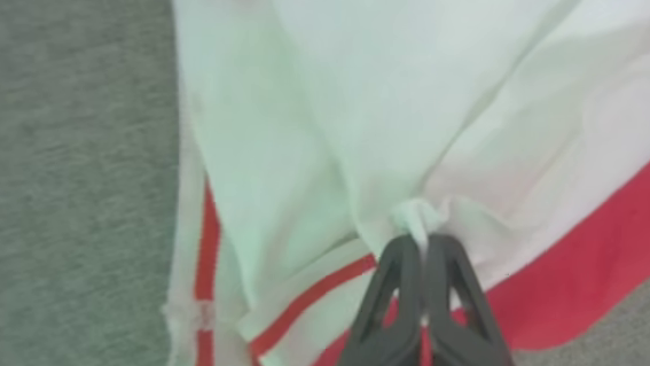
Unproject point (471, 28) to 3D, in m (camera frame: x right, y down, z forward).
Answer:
(0.032, -0.034, 0.120)

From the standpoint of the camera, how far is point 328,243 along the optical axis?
130mm

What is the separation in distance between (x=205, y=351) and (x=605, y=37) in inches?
4.73

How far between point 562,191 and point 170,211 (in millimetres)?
91

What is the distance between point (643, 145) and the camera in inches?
5.48

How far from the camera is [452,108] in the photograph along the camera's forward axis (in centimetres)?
12.5

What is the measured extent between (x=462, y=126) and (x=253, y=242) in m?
0.053

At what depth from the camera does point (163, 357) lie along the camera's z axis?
13.8 cm

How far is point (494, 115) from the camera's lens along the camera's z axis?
127 mm

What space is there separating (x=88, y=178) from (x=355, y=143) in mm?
55

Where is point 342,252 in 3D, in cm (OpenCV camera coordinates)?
(0.4, 1.6, 13.0)

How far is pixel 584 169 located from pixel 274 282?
0.080m

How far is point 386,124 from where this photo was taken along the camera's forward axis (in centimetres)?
12.2

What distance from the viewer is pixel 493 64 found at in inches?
4.88

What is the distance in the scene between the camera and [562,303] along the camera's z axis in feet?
0.516

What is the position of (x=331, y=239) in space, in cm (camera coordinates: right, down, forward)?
(0.2, 1.3, 13.0)

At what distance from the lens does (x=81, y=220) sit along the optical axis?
12.8cm

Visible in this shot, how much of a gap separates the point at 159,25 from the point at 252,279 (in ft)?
0.188
